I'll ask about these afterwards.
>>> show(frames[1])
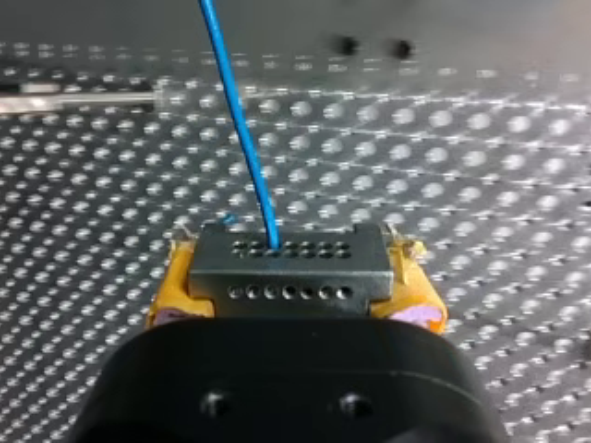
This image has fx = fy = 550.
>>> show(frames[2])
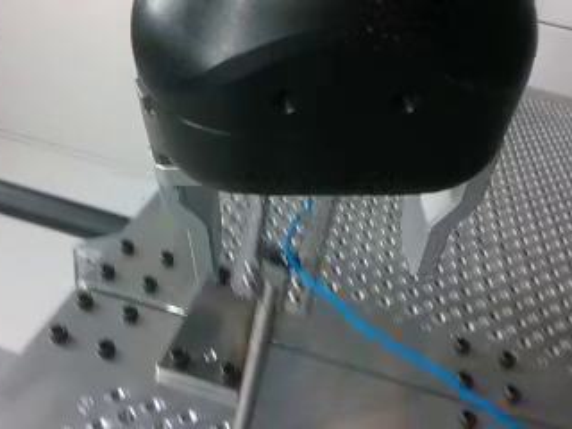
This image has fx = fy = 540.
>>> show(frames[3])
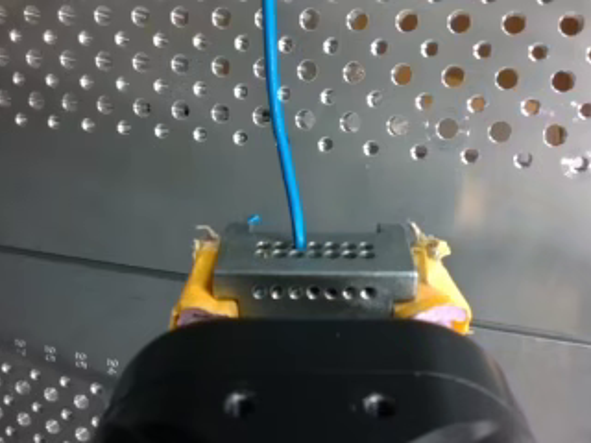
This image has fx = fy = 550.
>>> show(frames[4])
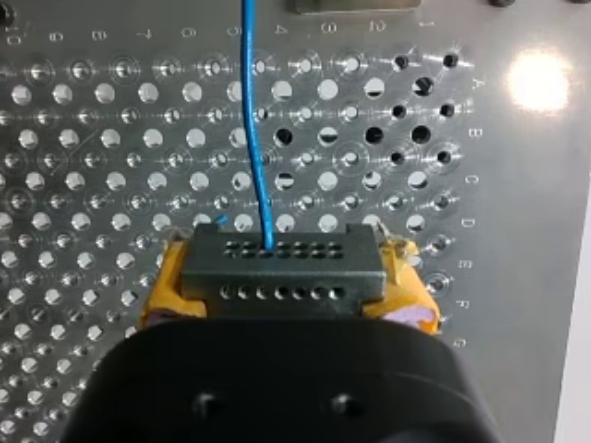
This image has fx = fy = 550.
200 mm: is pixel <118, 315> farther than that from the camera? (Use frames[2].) Yes
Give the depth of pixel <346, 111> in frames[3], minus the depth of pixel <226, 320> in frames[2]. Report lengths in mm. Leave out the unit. -113
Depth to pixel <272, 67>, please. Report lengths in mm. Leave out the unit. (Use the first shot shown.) 328
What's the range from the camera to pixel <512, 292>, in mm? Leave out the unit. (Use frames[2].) 438
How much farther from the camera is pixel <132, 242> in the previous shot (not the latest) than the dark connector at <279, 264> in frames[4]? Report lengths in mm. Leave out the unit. 161
